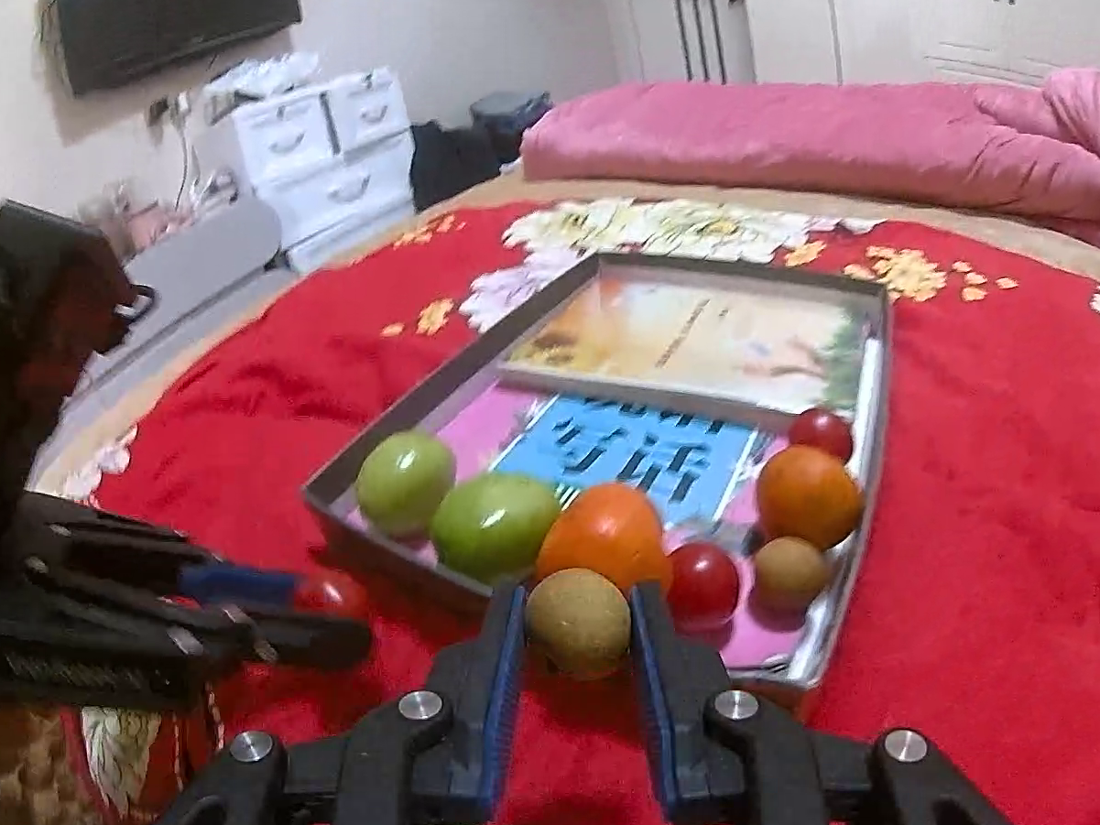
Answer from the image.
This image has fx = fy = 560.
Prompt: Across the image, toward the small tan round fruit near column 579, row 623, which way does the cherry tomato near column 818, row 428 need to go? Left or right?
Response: Left.

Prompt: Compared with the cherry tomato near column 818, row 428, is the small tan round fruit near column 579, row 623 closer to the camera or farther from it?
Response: Closer.

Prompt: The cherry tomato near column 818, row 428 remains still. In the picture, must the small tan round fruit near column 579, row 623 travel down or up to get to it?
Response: Up.

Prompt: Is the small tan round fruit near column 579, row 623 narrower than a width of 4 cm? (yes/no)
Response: Yes.

